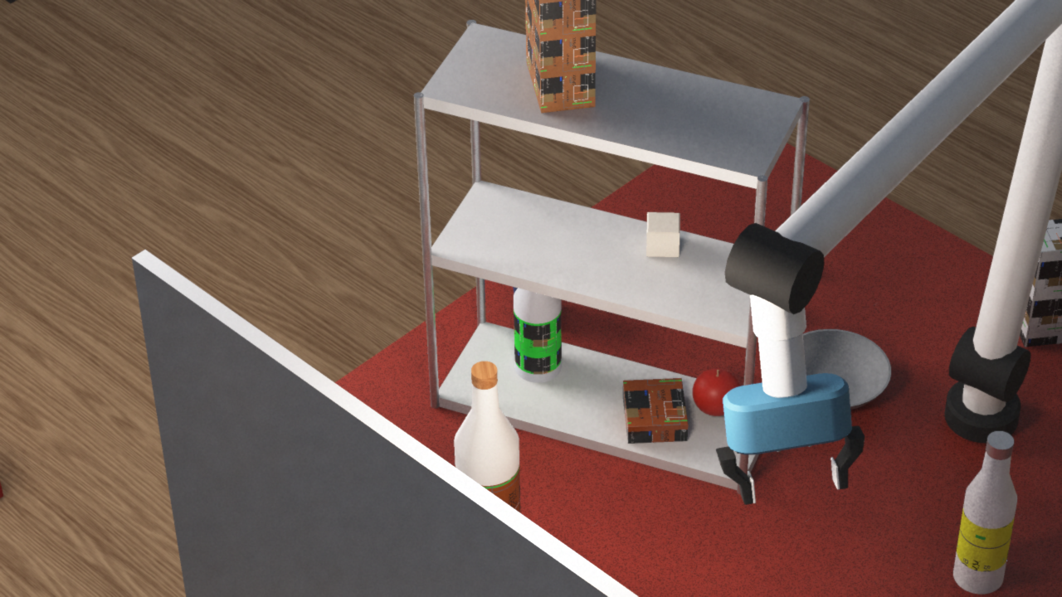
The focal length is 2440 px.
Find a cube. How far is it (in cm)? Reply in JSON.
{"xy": [663, 235], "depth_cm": 296.4}
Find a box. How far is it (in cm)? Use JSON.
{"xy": [655, 410], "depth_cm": 309.2}
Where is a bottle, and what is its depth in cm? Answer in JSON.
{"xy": [537, 336], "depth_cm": 312.2}
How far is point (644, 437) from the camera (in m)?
3.09
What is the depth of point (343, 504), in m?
2.74
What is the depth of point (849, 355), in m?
3.21
